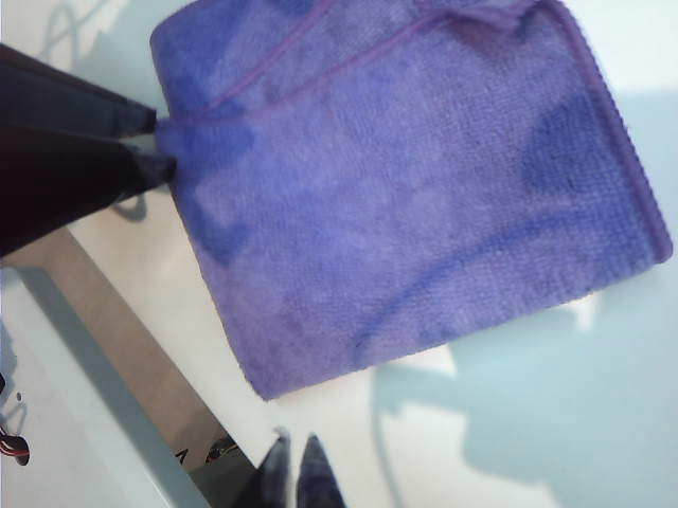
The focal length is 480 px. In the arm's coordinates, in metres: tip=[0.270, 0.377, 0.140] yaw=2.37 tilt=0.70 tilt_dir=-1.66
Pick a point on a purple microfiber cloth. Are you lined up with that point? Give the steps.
Purple microfiber cloth: at (431, 184)
Spot straight below the gripper: (439, 351)
Gap right in the image ≈ -0.001 m
Gap up in the image ≈ 0.059 m
Image right, in the arm's axes = (cos(yaw), sin(yaw)) = (cos(2.37), sin(2.37)) = (-0.717, 0.697)
Image up, in the arm's axes = (-sin(yaw), cos(yaw)) = (-0.697, -0.717)
Move = gap right · image right + gap up · image up = -0.001 · (-0.717, 0.697) + 0.059 · (-0.697, -0.717) = (-0.040, -0.043) m
Goal = tip + move = (0.270, 0.377) + (-0.040, -0.043) = (0.230, 0.334) m
Distance to move = √((-0.040)² + (-0.043)²) = 0.059 m
Lined up (within 0.02 m)? 0.059 ≥ 0.02, so no
